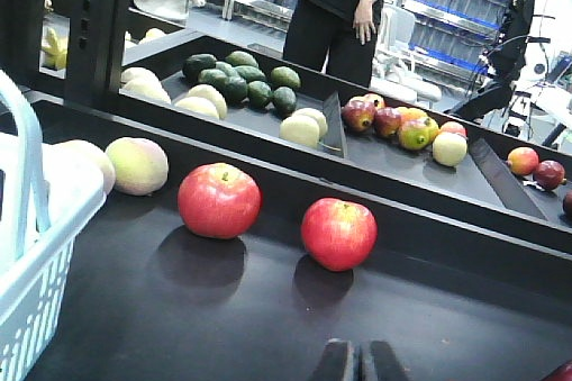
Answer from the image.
Planning a pinch grasp on the red apple at x=218, y=196: how wide is it?
Answer: 9.9 cm.
the depth at the red apple at x=218, y=196?
Answer: 66.0 cm.
